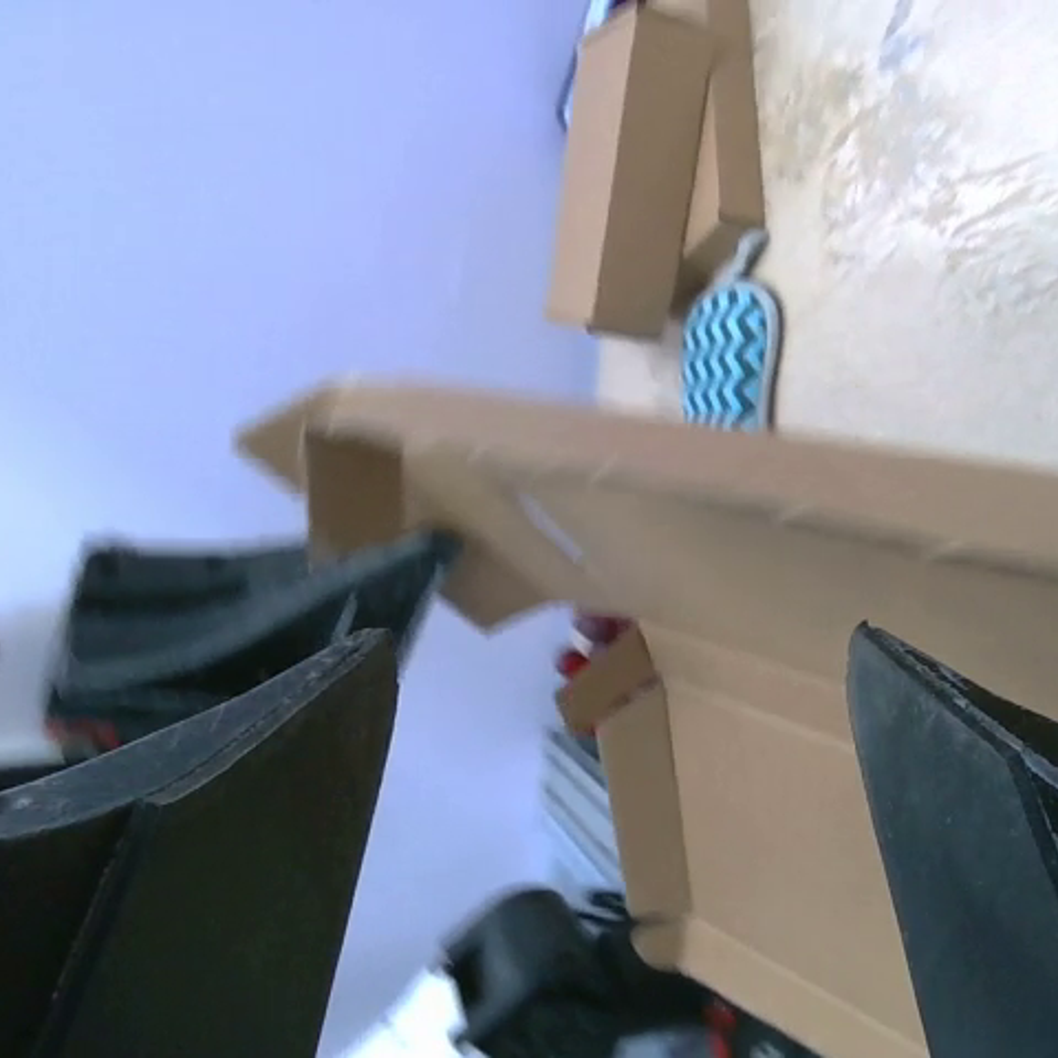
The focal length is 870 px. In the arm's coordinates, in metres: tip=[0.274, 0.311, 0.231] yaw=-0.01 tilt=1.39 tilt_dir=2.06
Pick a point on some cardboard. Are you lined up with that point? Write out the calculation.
Cardboard: at (748, 847)
Where the gripper would land if it went straight down: right of the image
Offset right in the image: about -0.171 m
Offset up in the image: about -0.069 m
Image right, in the arm's axes = (cos(yaw), sin(yaw)) = (cos(-0.01), sin(-0.01)) = (1.000, -0.010)
Image up, in the arm's axes = (-sin(yaw), cos(yaw)) = (0.010, 1.000)
Move = offset right * image right + offset up * image up = -0.171 * (1.000, -0.010) + (-0.069) * (0.010, 1.000) = (-0.172, -0.067) m
Goal = tip + move = (0.274, 0.311) + (-0.172, -0.067) = (0.102, 0.244) m
Length of the move = sqrt((-0.172)^2 + (-0.067)^2) = 0.185 m
Lined up (within 0.02 m)? 0.185 >= 0.02, so no
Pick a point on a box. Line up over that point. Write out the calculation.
Box: at (644, 65)
Where the gripper would land if it went straight down: right of the image
Offset right in the image: about -0.262 m
Offset up in the image: about 0.337 m
Image right, in the arm's axes = (cos(yaw), sin(yaw)) = (cos(-0.01), sin(-0.01)) = (1.000, -0.010)
Image up, in the arm's axes = (-sin(yaw), cos(yaw)) = (0.010, 1.000)
Move = offset right * image right + offset up * image up = -0.262 * (1.000, -0.010) + 0.337 * (0.010, 1.000) = (-0.259, 0.340) m
Goal = tip + move = (0.274, 0.311) + (-0.259, 0.340) = (0.015, 0.651) m
Length of the move = sqrt((-0.259)^2 + 0.340^2) = 0.427 m
Lined up to begin with (within 0.02 m)? 0.427 >= 0.02, so no
